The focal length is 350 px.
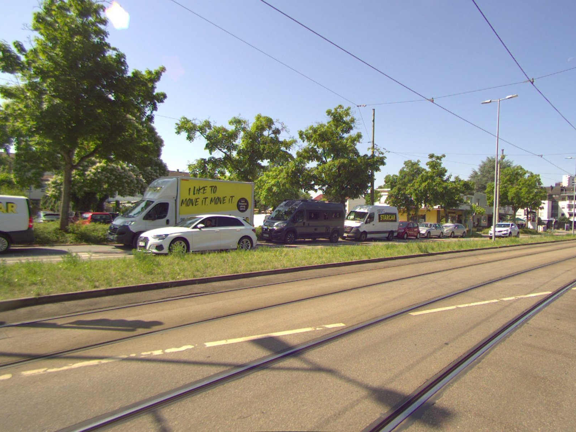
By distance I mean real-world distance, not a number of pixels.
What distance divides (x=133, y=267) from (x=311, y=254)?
213 inches

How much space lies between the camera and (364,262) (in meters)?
11.3

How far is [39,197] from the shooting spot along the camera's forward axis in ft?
196

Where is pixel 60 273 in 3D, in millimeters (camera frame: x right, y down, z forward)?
(-4162, 1014, 6563)

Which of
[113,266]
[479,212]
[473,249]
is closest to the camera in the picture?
[113,266]

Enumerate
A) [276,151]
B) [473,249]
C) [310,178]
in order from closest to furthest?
[473,249] < [276,151] < [310,178]

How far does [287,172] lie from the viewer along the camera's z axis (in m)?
28.1

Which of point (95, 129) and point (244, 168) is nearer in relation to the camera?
point (95, 129)

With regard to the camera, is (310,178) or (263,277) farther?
(310,178)

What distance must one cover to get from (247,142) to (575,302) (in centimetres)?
1609

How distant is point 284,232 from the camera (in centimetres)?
2026

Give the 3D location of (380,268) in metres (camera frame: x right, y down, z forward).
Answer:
(2.68, 1.45, 10.16)

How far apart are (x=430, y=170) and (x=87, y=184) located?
36271 mm

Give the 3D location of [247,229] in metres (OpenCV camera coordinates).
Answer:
(-1.54, 0.50, 13.57)

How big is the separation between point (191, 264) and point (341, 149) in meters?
19.8

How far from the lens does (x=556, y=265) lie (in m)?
11.9

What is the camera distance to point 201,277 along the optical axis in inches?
296

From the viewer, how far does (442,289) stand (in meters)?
7.44

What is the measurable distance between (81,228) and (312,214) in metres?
12.4

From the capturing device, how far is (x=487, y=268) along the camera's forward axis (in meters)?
10.8

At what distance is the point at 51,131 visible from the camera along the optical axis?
46.2 feet

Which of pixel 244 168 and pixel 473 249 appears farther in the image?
pixel 244 168

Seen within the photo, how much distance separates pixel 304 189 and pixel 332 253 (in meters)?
19.0
